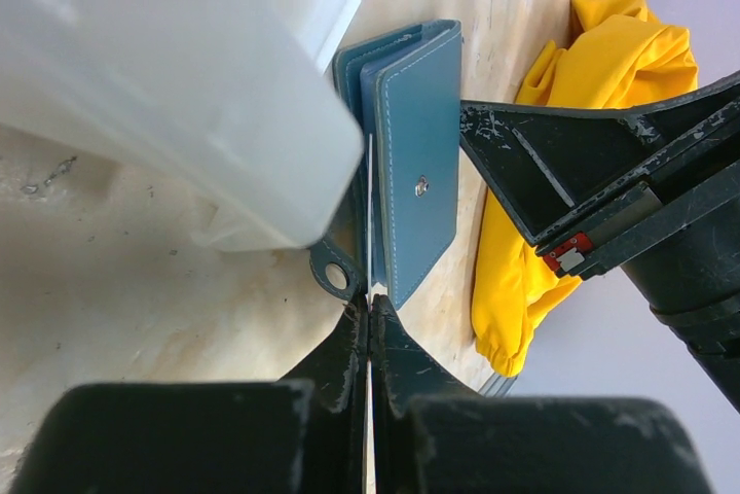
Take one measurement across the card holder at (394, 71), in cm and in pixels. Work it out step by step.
Physical size ≈ 9.7 cm
Edge pixels: (378, 281), (408, 27)
Apparent size = √((408 - 378)² + (281 - 27)²) = 256 px
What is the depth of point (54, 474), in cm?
3.0
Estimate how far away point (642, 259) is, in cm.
18.6
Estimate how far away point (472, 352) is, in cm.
41.7
